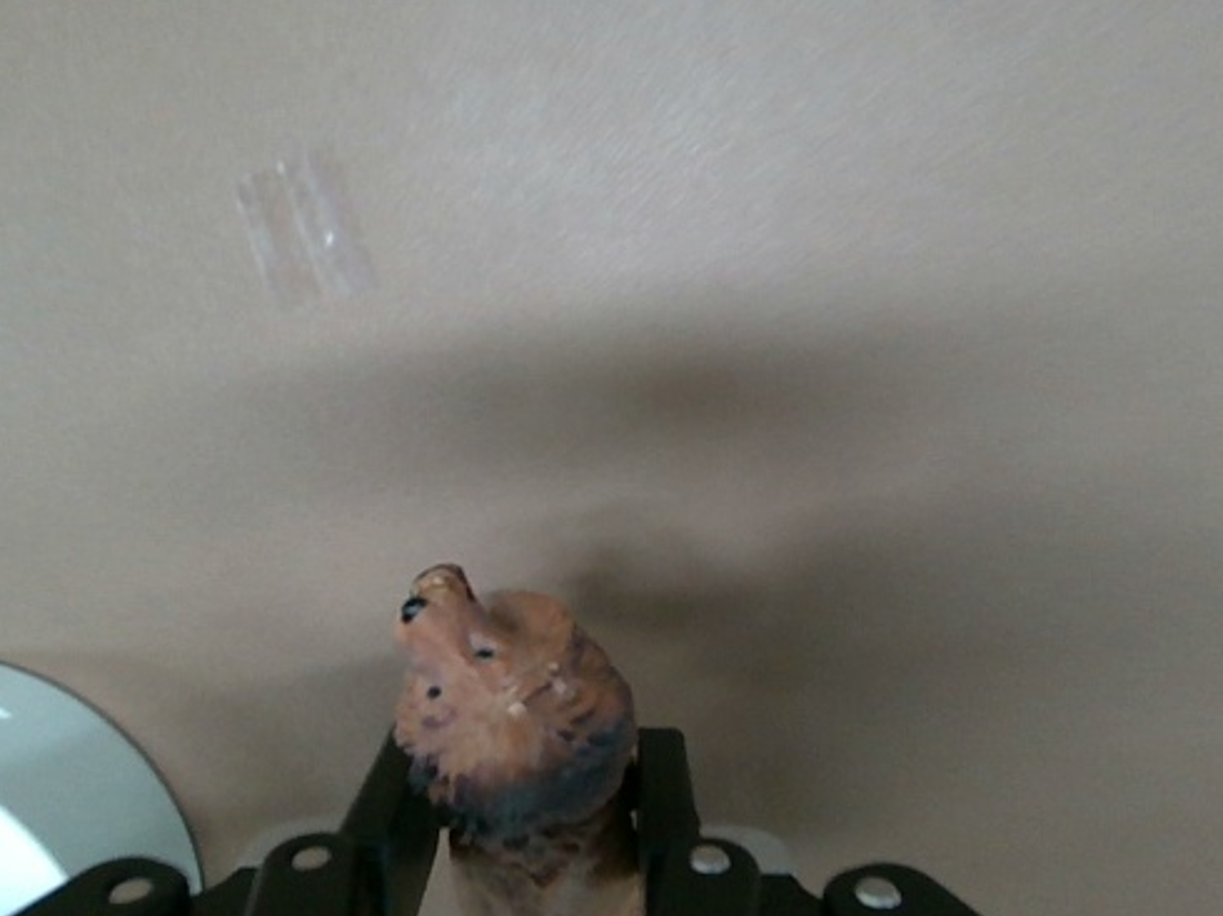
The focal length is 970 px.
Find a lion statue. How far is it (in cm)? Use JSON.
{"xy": [515, 720], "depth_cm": 13.5}
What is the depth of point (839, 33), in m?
0.184
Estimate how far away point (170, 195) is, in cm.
19.9
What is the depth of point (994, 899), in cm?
21.1
